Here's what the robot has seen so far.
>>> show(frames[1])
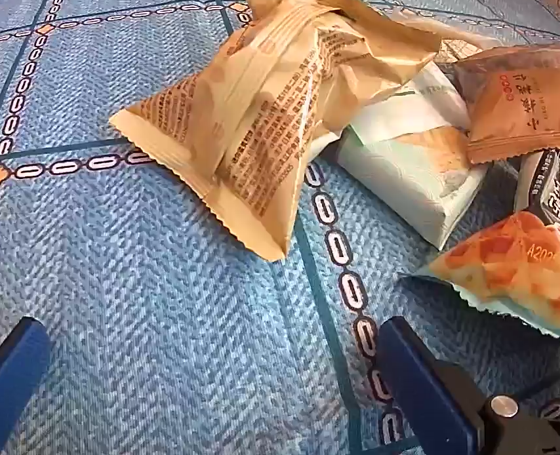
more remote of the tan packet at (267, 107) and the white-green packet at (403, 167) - the white-green packet
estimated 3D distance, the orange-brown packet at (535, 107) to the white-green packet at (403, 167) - 6.7cm
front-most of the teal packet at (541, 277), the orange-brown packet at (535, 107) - the teal packet
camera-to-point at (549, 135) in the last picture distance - 12.8cm
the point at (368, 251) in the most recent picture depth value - 13.6cm
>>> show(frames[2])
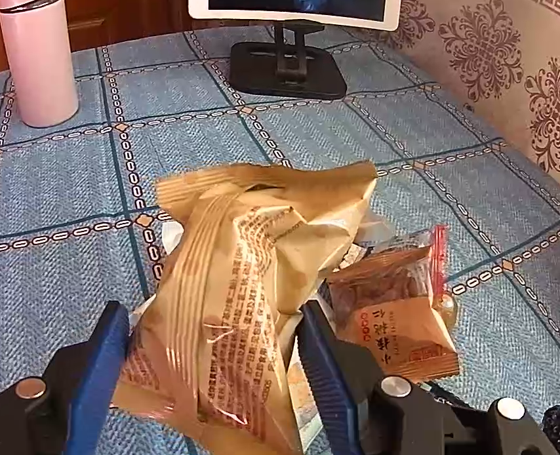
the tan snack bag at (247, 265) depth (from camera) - 10.5cm
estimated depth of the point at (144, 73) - 43.5cm
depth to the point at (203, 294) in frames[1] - 12.0cm
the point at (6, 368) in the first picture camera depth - 7.4cm
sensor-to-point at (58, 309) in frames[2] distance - 21.5cm
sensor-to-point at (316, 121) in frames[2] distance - 39.7cm
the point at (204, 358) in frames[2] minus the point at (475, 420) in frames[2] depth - 2.8cm
